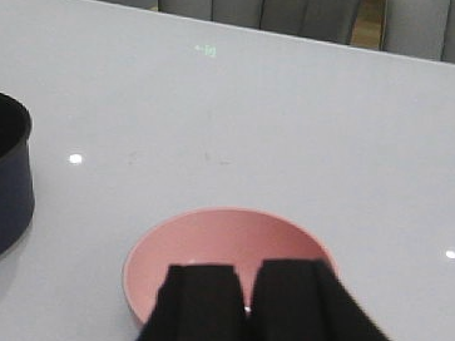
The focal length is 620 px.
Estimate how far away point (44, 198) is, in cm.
54.3
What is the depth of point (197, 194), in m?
0.56
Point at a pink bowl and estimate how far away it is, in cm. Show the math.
Pixel: (224, 238)
Edges: (123, 274), (318, 242)
Apparent size = sqrt((318 - 123)**2 + (274 - 242)**2) = 198 px
Real size ~ 13.2 cm
Distance = focal length * real size / apparent size = 620 * 13.2 / 198 = 41.3 cm
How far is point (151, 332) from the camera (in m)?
0.09
